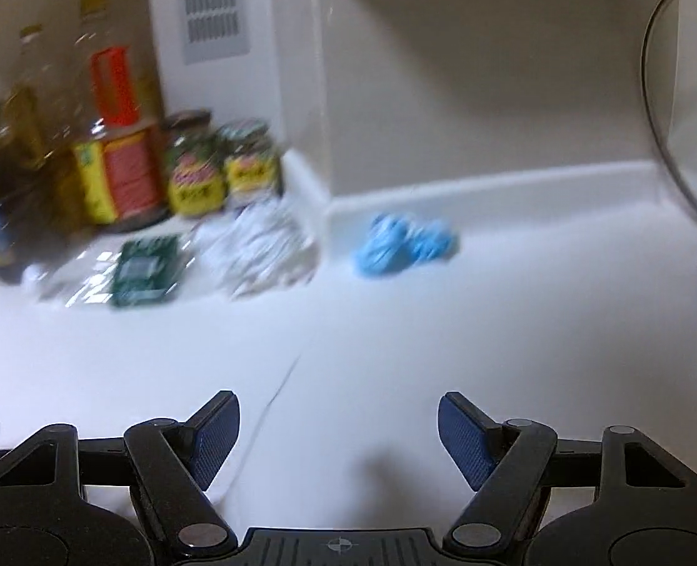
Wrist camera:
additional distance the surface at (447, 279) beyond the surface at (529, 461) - 31.9 centimeters
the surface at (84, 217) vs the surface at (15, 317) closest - the surface at (15, 317)
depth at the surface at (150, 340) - 34.6 centimeters
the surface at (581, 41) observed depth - 39.4 centimeters
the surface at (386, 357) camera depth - 31.7 centimeters
